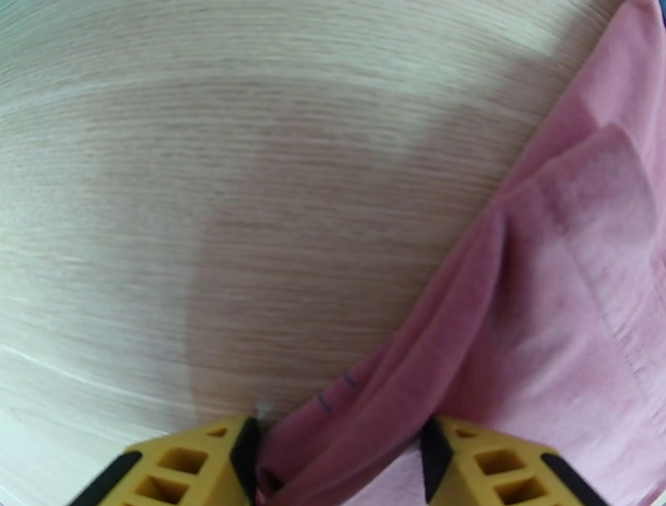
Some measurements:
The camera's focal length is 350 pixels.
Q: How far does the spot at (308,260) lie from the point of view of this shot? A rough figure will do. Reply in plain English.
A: Looks like 0.08 m.
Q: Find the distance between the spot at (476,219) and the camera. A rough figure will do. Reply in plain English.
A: Somewhere near 0.08 m.
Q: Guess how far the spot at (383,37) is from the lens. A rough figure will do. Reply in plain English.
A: About 0.07 m from the camera.
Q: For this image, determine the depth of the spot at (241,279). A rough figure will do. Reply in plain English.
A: Roughly 0.08 m from the viewpoint.
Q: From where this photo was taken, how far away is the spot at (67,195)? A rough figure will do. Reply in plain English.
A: It's about 0.07 m away.
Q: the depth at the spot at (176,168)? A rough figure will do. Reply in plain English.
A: About 0.07 m.
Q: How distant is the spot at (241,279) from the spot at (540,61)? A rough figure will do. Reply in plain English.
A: Roughly 0.10 m in a straight line.
